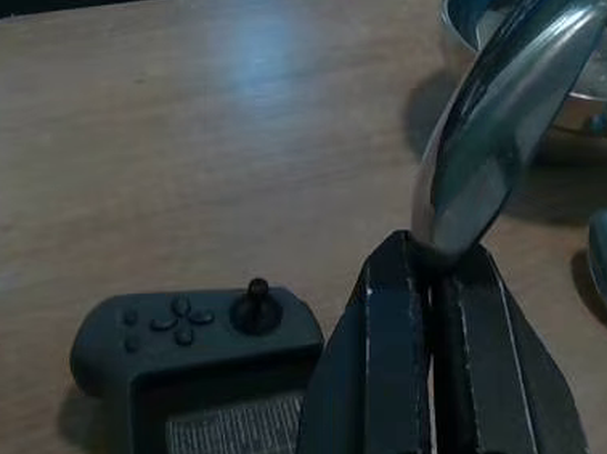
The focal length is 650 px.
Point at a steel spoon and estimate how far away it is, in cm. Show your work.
Location: (535, 53)
Edge pixels: (493, 34), (574, 83)
Span in pixels = √((574 − 493)² + (83 − 34)²) = 95 px
Physical span ≈ 1.2 cm
Distance from the camera = focal length × physical span ÷ span in pixels = 650 × 1.2 ÷ 95 = 8.2 cm
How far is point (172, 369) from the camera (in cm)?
22.8
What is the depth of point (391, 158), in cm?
37.6
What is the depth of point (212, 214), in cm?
33.6
